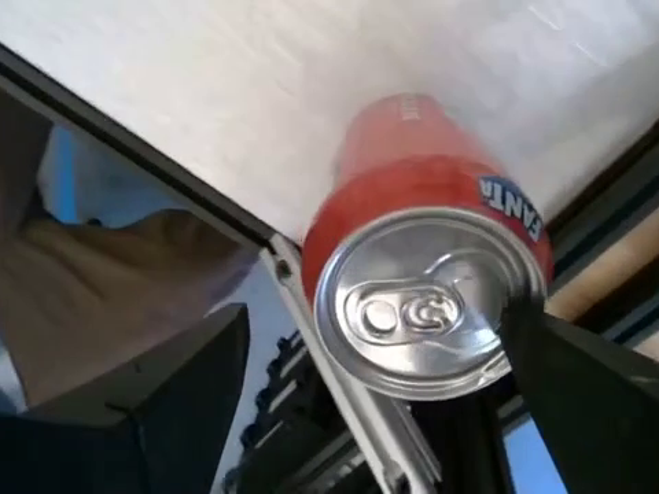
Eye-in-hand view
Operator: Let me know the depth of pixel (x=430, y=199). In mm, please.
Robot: 93 mm
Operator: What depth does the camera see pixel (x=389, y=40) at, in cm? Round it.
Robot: 19 cm
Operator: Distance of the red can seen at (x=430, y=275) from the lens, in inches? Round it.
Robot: 4 in
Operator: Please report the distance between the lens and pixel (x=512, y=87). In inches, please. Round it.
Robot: 7 in
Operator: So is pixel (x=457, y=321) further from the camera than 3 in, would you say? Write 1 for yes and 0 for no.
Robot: 1
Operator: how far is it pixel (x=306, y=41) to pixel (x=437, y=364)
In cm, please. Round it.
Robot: 15 cm
